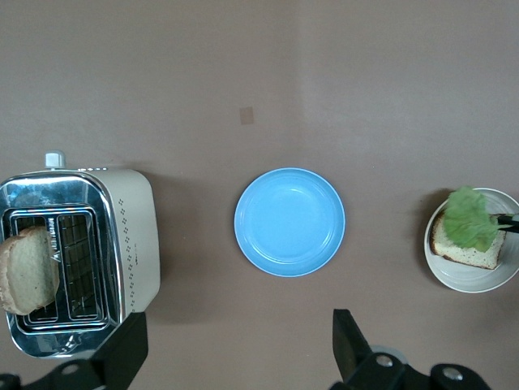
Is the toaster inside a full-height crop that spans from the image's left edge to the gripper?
yes

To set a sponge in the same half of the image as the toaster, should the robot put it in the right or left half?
left

